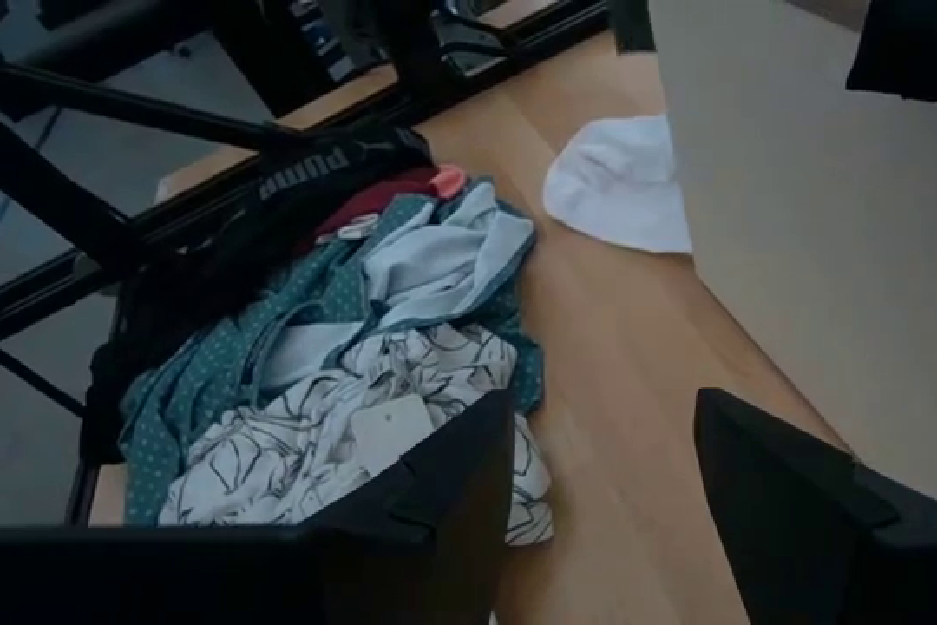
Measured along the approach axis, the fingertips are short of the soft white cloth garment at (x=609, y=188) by 0.327 m.
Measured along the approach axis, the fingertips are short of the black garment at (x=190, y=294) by 0.278 m.
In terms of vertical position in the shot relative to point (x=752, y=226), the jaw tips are further down.
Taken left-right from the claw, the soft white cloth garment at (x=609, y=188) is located 0.032 m right.
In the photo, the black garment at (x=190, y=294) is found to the left of the gripper.
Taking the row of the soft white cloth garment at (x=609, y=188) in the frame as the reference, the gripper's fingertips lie below it.
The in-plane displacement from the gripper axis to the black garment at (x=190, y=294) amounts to 0.266 m left and 0.067 m down.
